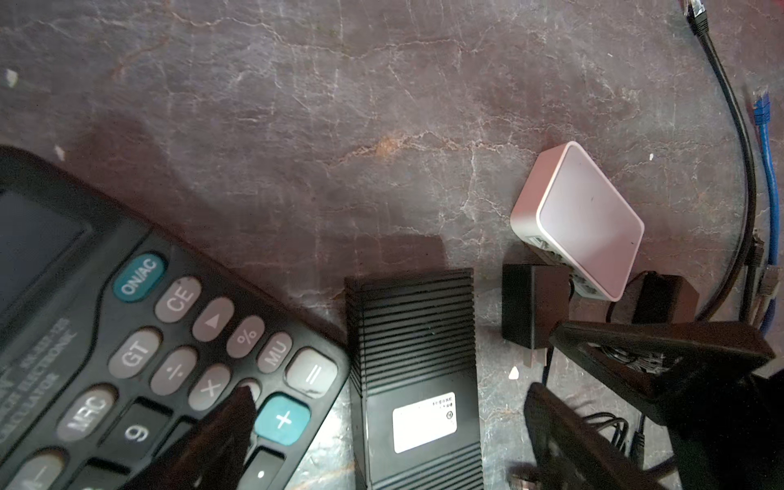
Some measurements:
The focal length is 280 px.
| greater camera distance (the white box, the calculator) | white box |
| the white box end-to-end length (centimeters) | 10.7 |
